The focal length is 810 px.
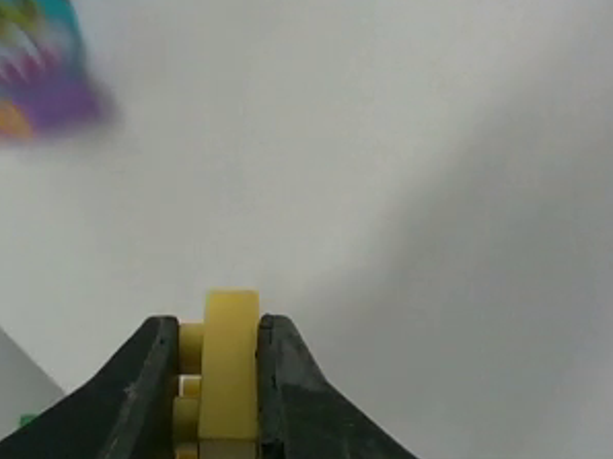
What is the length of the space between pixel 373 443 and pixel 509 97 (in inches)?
7.19

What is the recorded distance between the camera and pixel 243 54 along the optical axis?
0.295 meters

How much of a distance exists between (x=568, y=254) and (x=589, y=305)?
19 millimetres

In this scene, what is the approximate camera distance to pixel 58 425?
91 mm

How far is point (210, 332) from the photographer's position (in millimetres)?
137

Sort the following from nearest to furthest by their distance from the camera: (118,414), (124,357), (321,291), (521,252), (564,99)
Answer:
(118,414) → (124,357) → (564,99) → (521,252) → (321,291)

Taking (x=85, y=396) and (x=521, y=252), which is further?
(x=521, y=252)

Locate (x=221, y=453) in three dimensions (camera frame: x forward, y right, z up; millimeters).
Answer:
(126, -14, -35)

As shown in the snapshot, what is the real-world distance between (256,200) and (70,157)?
104 mm

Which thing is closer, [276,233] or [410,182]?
[410,182]

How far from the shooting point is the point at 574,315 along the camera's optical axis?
0.267m

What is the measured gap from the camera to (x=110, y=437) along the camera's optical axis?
0.088 meters

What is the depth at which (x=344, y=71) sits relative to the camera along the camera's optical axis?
0.276 metres

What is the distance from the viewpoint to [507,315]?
280 mm

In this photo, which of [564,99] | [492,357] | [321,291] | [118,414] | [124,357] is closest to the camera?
[118,414]

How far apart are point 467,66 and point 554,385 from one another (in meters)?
0.113

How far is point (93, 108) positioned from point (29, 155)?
8.2cm

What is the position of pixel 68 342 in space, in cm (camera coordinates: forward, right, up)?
(42.7, -12.9, -6.1)

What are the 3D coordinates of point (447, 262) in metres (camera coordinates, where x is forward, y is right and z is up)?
(0.284, 0.049, -0.012)

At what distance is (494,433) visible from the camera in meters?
0.301

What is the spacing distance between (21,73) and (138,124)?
0.052 m

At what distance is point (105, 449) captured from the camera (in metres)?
0.084

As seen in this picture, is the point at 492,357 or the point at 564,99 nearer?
the point at 564,99
